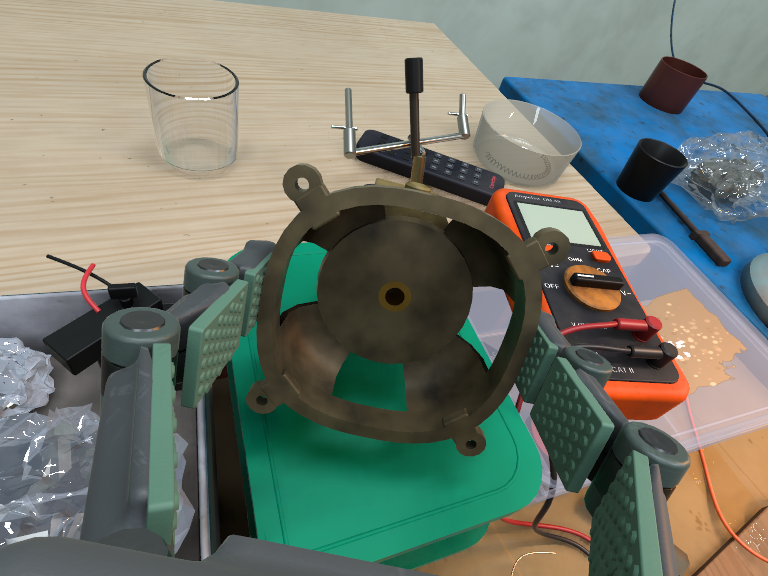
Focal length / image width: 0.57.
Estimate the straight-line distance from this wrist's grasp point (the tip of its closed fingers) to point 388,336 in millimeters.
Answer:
30

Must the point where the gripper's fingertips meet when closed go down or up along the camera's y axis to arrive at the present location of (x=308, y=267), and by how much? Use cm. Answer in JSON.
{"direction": "up", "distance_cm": 2.4}

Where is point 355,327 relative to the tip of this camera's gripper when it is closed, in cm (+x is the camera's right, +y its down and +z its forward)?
(-1.7, 0.6, 2.6)

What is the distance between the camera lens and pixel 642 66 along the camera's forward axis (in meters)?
1.51

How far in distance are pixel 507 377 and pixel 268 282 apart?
0.310 feet

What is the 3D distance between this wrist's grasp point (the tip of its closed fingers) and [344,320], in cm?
3.3

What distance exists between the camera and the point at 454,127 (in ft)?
1.97

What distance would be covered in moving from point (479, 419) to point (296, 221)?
103 mm

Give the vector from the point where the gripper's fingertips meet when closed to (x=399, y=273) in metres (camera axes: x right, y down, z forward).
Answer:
(0.002, -0.017, 0.017)

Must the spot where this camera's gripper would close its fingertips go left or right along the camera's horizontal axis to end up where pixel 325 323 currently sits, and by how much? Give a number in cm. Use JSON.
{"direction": "left", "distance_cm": 3.0}

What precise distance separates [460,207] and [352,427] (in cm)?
9.5

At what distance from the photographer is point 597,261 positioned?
317 mm

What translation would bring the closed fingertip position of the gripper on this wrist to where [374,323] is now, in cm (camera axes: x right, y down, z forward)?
(-0.9, 0.4, 2.6)

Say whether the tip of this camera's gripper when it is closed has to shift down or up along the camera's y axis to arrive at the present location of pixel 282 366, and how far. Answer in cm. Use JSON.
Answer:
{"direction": "down", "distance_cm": 1.9}

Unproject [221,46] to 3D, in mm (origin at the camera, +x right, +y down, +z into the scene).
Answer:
(-219, -326, 607)

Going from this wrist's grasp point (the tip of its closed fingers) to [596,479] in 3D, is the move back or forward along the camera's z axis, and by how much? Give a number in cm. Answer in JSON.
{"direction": "back", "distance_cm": 5.1}

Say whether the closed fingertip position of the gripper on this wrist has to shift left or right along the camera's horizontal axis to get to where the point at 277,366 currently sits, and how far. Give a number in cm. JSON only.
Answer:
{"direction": "left", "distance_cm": 4.5}

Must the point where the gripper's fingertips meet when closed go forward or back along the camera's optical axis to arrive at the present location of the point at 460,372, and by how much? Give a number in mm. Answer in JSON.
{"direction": "forward", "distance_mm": 30}

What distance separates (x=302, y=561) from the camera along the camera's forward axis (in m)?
0.05

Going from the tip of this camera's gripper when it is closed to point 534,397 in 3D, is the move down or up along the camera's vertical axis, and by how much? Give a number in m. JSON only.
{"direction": "down", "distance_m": 0.027}
